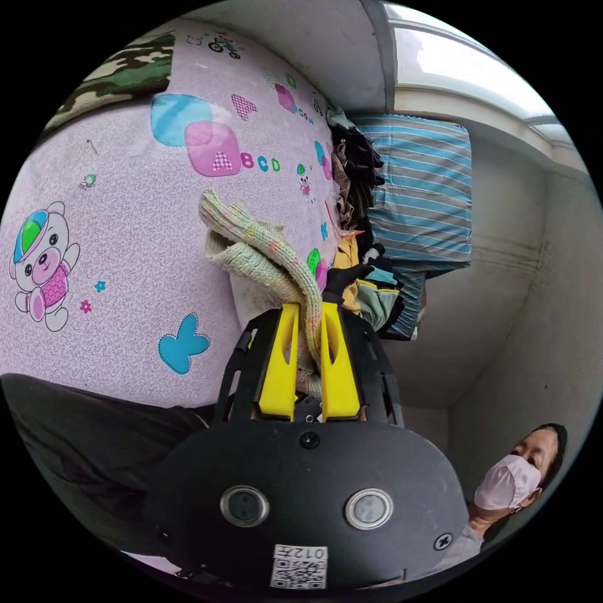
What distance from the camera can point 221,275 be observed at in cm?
30.8

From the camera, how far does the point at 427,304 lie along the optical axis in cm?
192.1

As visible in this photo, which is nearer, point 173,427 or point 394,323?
point 173,427

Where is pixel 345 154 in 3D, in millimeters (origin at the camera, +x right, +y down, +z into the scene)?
(226, -839, 755)

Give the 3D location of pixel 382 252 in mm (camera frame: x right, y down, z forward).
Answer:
(602, -414, 1261)

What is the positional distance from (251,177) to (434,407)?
469.6 centimetres

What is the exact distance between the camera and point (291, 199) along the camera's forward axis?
49.3 cm

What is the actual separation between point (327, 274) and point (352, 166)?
62.8cm

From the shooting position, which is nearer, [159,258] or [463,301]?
[159,258]

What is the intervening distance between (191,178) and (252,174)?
0.16m

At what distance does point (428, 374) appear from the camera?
2.52m

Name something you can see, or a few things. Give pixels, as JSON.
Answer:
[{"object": "bed", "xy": [126, 238]}, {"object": "light green sweater", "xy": [264, 250]}, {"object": "cartoon bear", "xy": [41, 264]}]

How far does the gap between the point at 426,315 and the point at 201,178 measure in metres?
2.54

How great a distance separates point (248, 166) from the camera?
314 millimetres

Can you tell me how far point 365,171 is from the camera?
2.484ft

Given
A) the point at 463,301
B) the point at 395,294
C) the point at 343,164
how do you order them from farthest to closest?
the point at 463,301, the point at 395,294, the point at 343,164

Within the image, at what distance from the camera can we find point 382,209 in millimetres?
1128

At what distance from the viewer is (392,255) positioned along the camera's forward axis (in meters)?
1.33
